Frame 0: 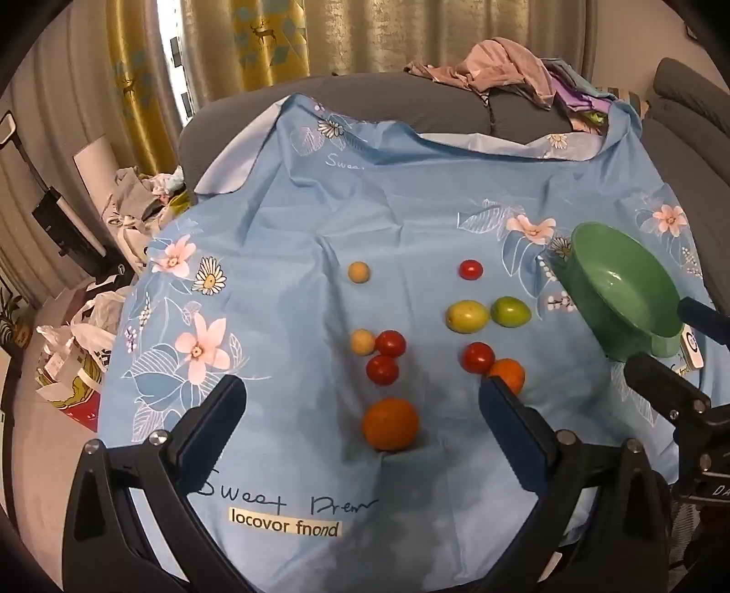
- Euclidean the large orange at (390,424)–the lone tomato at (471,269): 8.4in
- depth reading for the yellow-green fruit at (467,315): 10.6in
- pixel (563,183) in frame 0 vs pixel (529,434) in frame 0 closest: Pixel (529,434) in frame 0
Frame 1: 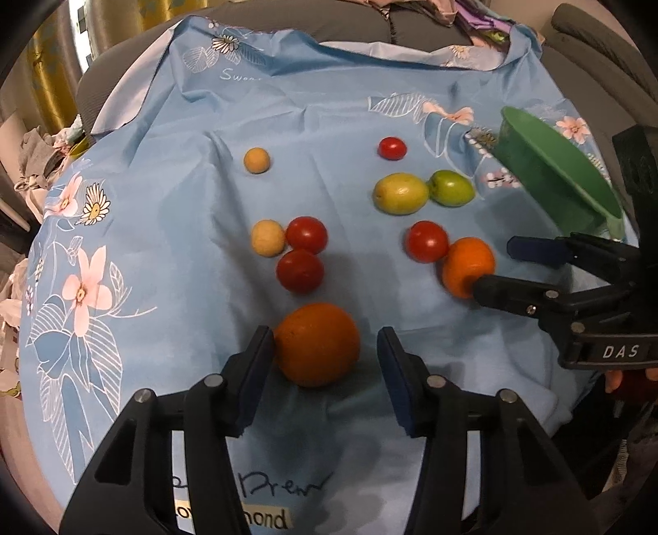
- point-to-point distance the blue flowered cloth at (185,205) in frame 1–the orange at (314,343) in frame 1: 6.6in
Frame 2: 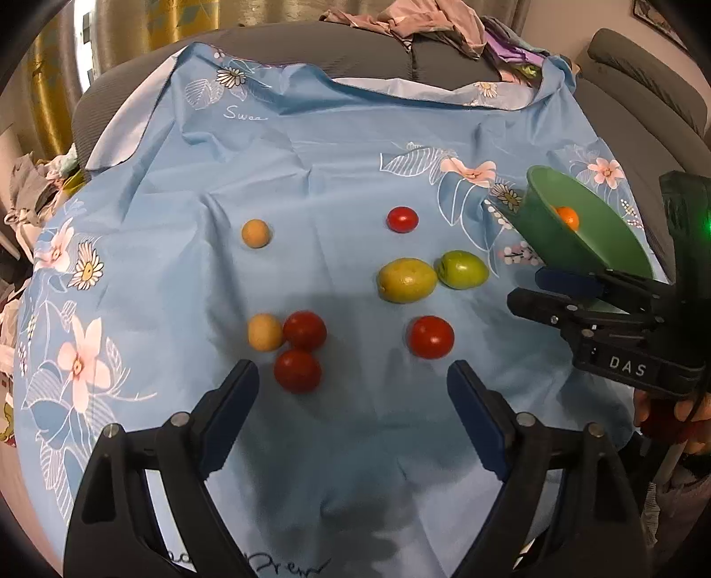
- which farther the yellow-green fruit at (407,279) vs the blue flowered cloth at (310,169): The blue flowered cloth
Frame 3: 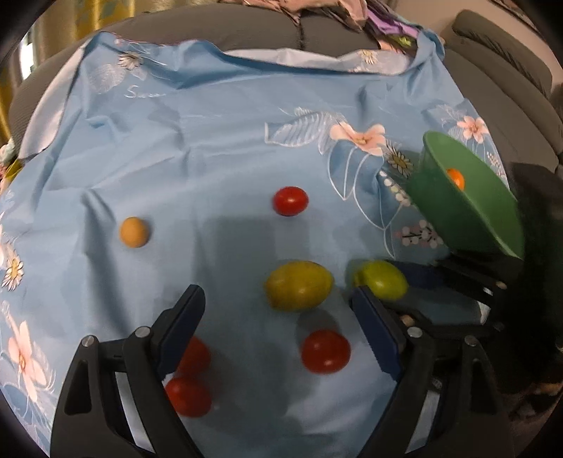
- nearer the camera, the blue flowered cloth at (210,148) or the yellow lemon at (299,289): The yellow lemon
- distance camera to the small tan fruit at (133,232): 5.5in
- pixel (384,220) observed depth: 7.5in
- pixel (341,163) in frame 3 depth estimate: 8.5in
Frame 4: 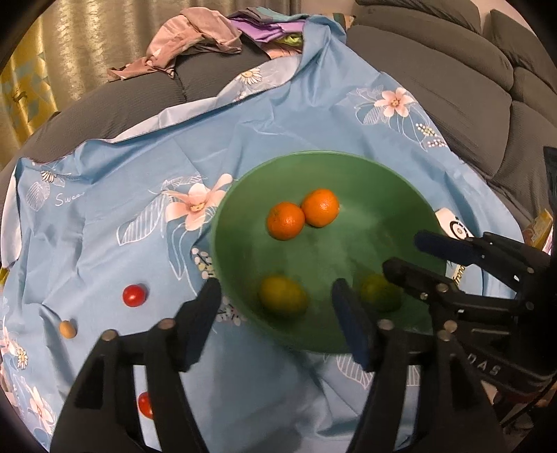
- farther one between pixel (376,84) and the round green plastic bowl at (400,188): Pixel (376,84)
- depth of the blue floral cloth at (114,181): 13.3in
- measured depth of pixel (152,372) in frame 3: 1.9in
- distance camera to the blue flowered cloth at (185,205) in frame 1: 7.3in
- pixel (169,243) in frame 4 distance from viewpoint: 9.1in
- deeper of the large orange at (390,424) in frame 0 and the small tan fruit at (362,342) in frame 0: The small tan fruit
